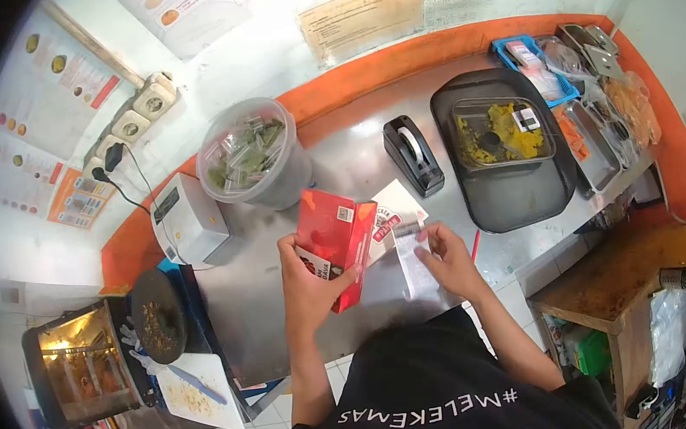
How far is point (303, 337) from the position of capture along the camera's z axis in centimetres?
34.5

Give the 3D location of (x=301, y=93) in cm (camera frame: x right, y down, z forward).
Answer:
(-12.2, -33.4, 67.4)

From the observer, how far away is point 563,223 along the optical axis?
55.6 cm

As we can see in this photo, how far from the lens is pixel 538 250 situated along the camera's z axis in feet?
1.859

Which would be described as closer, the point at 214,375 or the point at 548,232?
the point at 548,232

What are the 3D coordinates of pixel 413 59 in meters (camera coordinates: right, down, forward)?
(0.194, -0.469, 0.674)

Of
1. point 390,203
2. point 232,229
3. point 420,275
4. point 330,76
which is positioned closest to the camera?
point 420,275

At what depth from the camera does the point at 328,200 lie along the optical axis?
38.2 centimetres

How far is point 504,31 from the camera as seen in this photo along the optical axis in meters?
0.632

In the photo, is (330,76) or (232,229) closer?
(330,76)

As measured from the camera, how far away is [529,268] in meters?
1.280

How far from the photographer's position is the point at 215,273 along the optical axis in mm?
798

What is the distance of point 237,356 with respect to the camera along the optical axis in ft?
2.383

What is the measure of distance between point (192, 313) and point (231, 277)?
219 millimetres

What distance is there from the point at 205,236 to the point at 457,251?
64.2cm

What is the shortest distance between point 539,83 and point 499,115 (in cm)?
23.3

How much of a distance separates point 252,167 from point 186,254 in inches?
14.22

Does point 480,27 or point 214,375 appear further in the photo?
point 214,375

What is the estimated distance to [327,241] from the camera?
38.9 centimetres

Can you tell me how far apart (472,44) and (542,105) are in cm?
32.0

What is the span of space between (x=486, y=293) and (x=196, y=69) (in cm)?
71.1

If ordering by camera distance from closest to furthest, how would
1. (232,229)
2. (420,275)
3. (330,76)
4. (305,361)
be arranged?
(305,361), (420,275), (330,76), (232,229)

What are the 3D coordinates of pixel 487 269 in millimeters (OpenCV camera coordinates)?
(364, 139, 588)
